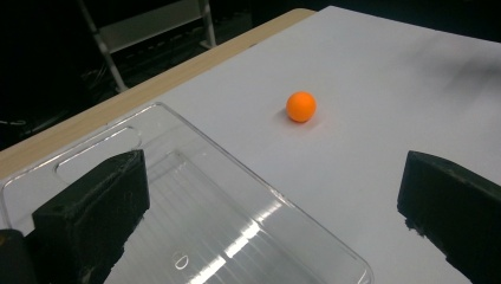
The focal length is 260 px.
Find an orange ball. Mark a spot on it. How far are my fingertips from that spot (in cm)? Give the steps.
Where the fingertips would meet: at (272, 159), depth ~ 11.4 cm
Orange ball: at (301, 103), depth ~ 34.1 cm
Ahead = object depth - fingertip depth = 34.1 - 11.4 = 22.7 cm
Right of the fingertips ~ 5.8 cm
Down from the fingertips ~ -5.9 cm
Distance = sqrt(ahead**2 + right**2 + down**2) = sqrt(22.7**2 + 5.8**2 + (-5.9)**2) = 24.2 cm
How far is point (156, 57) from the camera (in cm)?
206.6
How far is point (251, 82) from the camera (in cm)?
45.7
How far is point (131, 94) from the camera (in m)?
0.498
